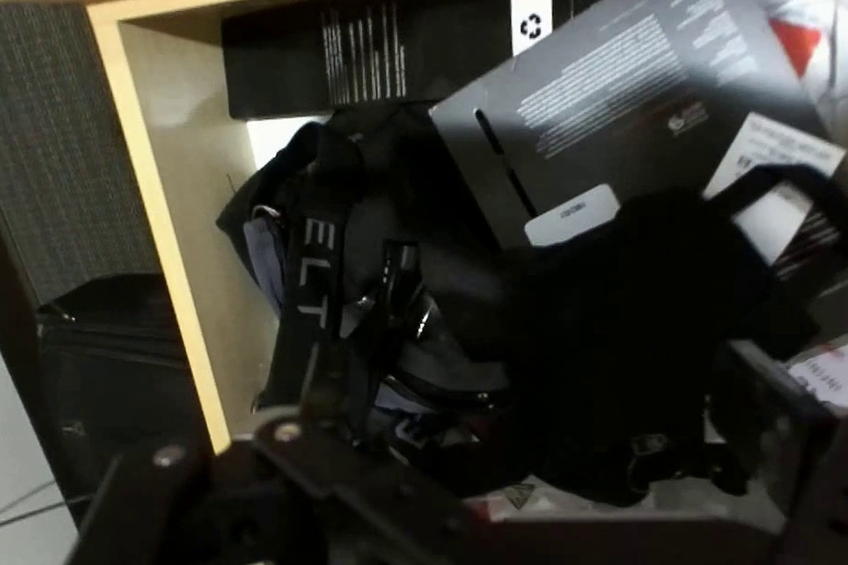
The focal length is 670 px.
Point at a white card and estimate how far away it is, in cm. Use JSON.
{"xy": [589, 211], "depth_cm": 27.2}
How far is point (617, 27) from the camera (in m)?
0.256
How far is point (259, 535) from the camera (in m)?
0.117
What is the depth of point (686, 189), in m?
0.259
